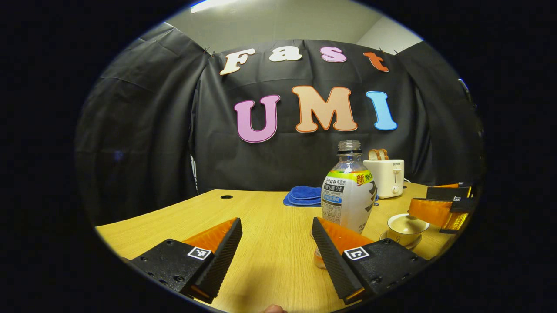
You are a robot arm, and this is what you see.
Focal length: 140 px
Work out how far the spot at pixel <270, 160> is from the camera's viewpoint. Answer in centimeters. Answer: 75 centimeters.
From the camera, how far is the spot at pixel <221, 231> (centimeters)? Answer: 10 centimeters.
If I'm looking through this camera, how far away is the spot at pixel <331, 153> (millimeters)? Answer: 726 millimeters.
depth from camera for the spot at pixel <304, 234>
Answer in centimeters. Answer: 26 centimeters.
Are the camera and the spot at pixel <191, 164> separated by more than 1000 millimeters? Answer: No.
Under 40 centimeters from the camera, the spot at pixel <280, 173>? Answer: No.
